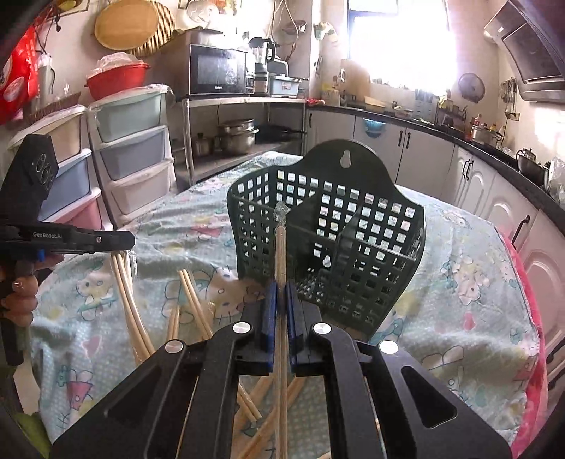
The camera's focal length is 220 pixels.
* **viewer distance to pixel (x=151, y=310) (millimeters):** 204
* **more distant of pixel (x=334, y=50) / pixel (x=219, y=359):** pixel (x=334, y=50)
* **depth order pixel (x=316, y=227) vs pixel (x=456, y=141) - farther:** pixel (x=456, y=141)
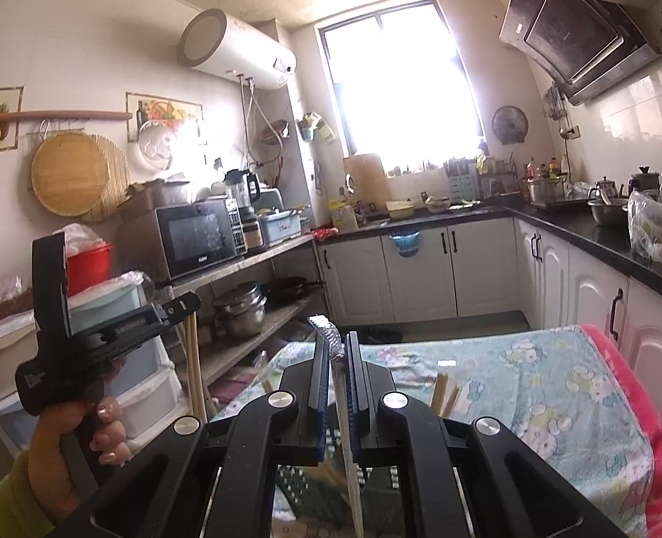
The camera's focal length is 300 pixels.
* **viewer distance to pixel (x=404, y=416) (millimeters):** 68
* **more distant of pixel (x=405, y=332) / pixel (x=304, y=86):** pixel (x=304, y=86)
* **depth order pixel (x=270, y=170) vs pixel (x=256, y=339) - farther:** pixel (x=270, y=170)
